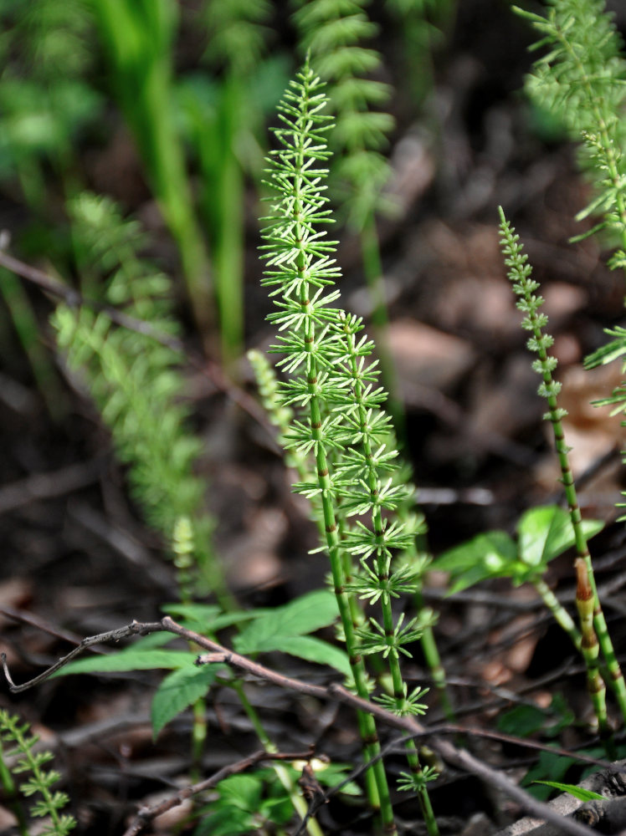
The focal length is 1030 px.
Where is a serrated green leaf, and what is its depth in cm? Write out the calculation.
Position in the image: (130, 662)
Edges: (55, 674), (196, 655)
Span in pixels = sqrt((196 - 55)**2 + (674 - 655)**2) = 142 px
Physical span ~ 4.5 cm
Depth = focal length * physical span / span in pixels = 1030 * 4.5 / 142 = 32.6 cm
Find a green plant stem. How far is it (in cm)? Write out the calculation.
Position in the image: (333, 528)
Edges: (298, 152), (388, 829)
Span in pixels = sqrt((388 - 298)**2 + (829 - 152)**2) = 683 px
Physical span ~ 19.5 cm
Depth = focal length * physical span / span in pixels = 1030 * 19.5 / 683 = 29.4 cm
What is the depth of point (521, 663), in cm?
41.5
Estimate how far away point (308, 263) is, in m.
0.28
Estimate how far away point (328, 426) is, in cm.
29.1
